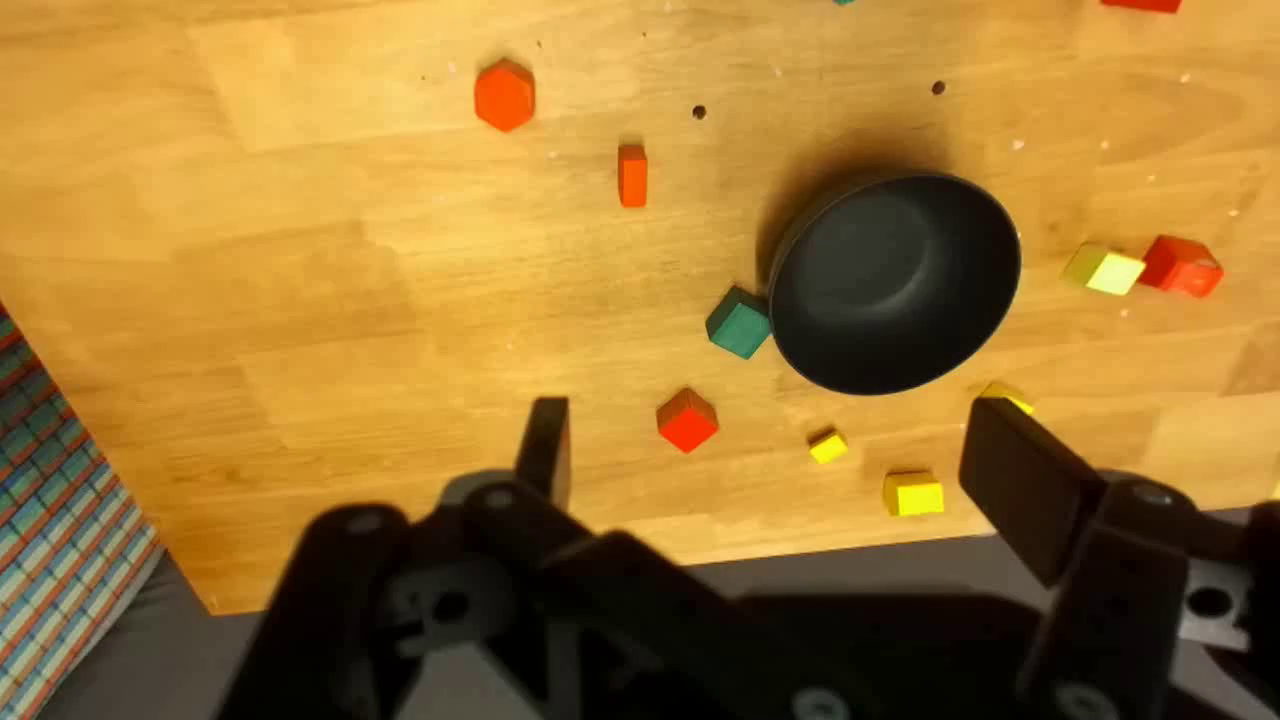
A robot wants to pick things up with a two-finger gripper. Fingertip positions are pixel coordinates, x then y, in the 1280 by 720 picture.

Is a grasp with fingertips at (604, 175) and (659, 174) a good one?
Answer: Yes

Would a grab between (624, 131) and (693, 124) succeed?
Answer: No

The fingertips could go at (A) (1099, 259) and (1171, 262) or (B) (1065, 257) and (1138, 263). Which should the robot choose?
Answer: B

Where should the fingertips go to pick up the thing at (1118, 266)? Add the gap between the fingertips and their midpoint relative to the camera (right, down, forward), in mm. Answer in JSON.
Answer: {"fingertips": [[1086, 302], [1114, 220]], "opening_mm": 68, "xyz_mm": [343, -77, 553]}

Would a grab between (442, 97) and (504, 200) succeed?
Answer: No

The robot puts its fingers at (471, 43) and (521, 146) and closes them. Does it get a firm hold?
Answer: Yes

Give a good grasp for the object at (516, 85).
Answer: [[463, 69], [547, 115]]

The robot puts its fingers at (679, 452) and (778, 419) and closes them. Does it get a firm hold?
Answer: No

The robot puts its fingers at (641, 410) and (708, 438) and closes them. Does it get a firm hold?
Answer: Yes

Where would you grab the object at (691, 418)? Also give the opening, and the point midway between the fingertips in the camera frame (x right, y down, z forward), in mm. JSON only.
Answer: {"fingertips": [[652, 428], [722, 402]], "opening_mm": 64, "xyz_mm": [36, 43, 619]}

